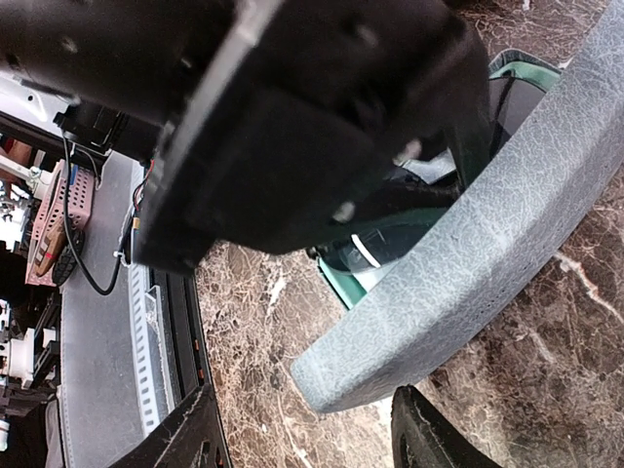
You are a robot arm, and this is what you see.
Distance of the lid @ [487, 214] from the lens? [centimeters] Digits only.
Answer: 6.5
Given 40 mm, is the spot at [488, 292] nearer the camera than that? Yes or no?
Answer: no
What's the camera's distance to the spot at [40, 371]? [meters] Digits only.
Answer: 0.591
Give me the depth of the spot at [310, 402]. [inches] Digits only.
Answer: 3.3
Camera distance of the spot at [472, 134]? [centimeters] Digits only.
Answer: 6.7
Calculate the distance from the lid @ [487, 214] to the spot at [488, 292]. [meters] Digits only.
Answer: 0.023
